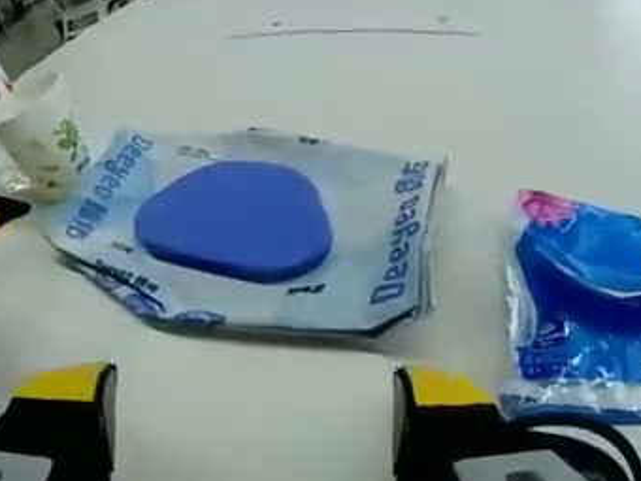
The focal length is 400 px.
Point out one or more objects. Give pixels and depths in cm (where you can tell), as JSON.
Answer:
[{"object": "flat packet", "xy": [242, 229], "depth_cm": 19.3}, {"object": "white round table", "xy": [477, 59], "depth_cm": 31.0}, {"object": "small blue packet", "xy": [623, 304]}]

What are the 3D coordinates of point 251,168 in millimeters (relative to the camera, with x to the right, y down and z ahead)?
(-39, -41, 222)

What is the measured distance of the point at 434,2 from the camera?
1.394 ft

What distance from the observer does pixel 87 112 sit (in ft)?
1.140

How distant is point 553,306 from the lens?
0.138 m

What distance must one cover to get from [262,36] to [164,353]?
1.226ft

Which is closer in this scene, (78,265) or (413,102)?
(78,265)

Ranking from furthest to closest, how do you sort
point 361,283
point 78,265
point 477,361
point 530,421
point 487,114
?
1. point 487,114
2. point 78,265
3. point 361,283
4. point 477,361
5. point 530,421

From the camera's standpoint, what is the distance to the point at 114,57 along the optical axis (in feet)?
1.502

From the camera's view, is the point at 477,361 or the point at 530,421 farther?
the point at 477,361

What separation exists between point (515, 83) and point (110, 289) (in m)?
0.321

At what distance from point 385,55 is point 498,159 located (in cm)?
16.7

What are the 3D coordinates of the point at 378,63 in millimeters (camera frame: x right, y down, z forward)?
(55, -153, 323)

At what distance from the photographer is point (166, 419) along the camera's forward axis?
0.142 metres

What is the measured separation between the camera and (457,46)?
332mm

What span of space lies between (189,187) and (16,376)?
14.7cm

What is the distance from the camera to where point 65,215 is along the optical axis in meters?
0.210

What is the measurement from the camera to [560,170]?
208 millimetres
